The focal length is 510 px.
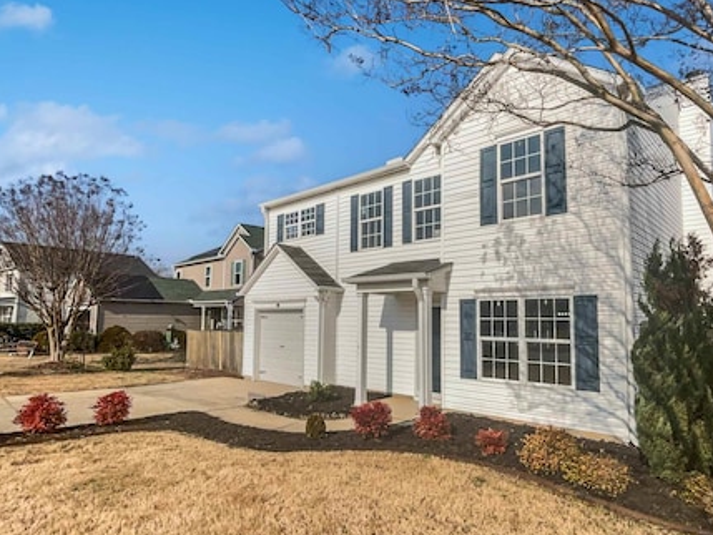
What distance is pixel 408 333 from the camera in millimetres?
12590

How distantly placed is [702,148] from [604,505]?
30.6ft

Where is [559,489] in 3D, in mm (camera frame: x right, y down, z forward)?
(2484, 2712, 5912)

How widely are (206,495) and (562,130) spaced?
26.8 feet

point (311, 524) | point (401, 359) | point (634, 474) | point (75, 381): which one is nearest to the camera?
point (311, 524)

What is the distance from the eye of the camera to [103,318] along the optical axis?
32.6 meters

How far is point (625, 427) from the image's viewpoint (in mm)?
7785

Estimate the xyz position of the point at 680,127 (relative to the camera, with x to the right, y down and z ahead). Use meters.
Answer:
(7.62, -3.31, 11.18)

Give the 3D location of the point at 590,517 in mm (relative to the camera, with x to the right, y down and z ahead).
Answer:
(2488, 2654, 5080)

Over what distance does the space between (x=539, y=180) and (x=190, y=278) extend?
32.2m

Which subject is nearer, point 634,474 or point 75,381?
point 634,474

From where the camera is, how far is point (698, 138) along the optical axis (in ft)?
36.0

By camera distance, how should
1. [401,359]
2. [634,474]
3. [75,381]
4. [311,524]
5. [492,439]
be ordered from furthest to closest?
1. [75,381]
2. [401,359]
3. [492,439]
4. [634,474]
5. [311,524]

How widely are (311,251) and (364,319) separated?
178 inches

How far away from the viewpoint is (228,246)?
105ft

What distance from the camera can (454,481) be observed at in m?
6.31

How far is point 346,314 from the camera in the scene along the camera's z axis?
14202mm

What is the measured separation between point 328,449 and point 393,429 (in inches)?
60.0

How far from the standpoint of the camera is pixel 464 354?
1036cm

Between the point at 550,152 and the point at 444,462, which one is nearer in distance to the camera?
the point at 444,462

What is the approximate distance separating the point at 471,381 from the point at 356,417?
2796mm

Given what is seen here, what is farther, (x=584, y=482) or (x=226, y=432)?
(x=226, y=432)

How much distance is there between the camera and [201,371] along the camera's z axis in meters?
20.2
